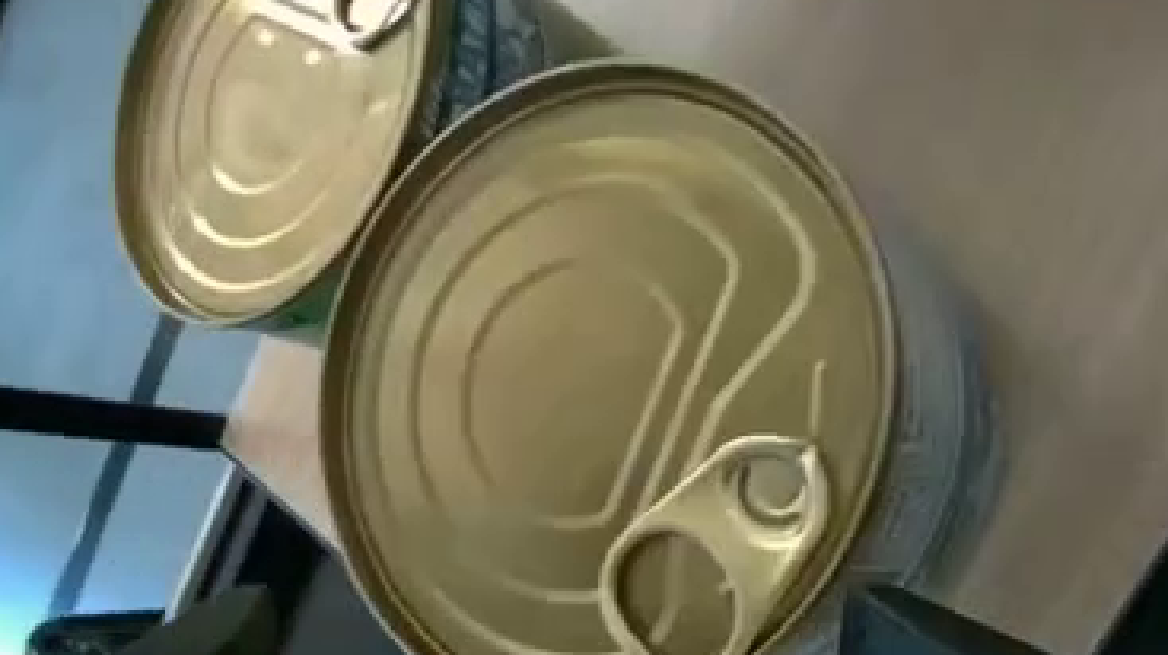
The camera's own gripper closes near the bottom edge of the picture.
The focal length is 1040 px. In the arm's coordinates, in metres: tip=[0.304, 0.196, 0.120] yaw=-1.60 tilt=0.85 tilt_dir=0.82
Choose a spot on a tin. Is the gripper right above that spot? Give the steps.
Tin: at (657, 427)
Going straight down, the gripper lands at: (684, 637)
Offset right in the image ≈ -0.003 m
Offset up in the image ≈ 0.027 m
Image right, in the arm's axes = (cos(yaw), sin(yaw)) = (cos(-1.60), sin(-1.60)) = (-0.029, -1.000)
Image up, in the arm's axes = (-sin(yaw), cos(yaw)) = (1.000, -0.029)
Move = offset right × image right + offset up × image up = -0.003 × (-0.029, -1.000) + 0.027 × (1.000, -0.029) = (0.027, 0.002) m
Goal = tip + move = (0.304, 0.196) + (0.027, 0.002) = (0.331, 0.198) m
Distance to move = √(0.027² + 0.002²) = 0.027 m
Lined up (within 0.02 m)? 0.027 ≥ 0.02, so no
